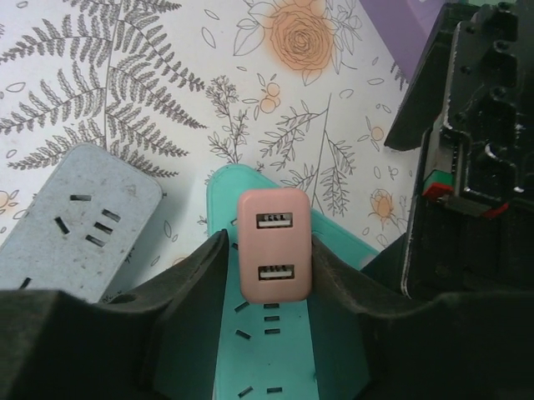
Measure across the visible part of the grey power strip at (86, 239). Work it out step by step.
Actual span ≈ 4.3 cm
Endpoints: (31, 205), (122, 262)
Apparent span = √((122 - 31)² + (262 - 205)²) = 107 px
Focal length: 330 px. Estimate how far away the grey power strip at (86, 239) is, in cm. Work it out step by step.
Depth = focal length · actual span / apparent span = 330 · 4.3 / 107 = 13.3 cm
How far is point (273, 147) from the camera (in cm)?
19.7
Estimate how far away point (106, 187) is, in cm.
14.4
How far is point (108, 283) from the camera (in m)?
0.144
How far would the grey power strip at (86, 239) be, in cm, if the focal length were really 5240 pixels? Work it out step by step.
Depth = focal length · actual span / apparent span = 5240 · 4.3 / 107 = 210.6 cm
